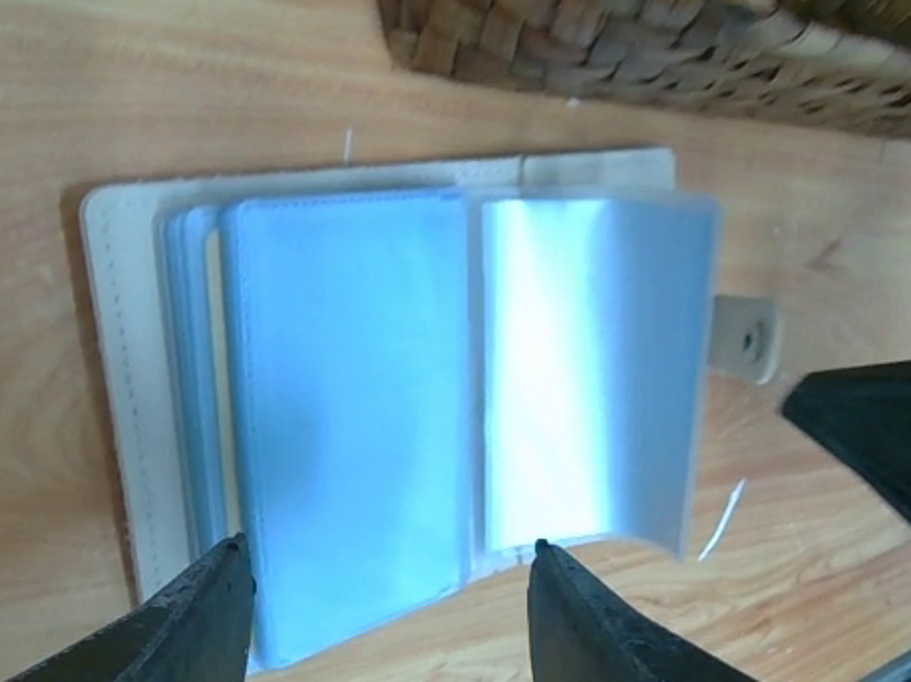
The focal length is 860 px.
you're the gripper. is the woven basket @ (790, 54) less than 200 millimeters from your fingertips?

Yes.

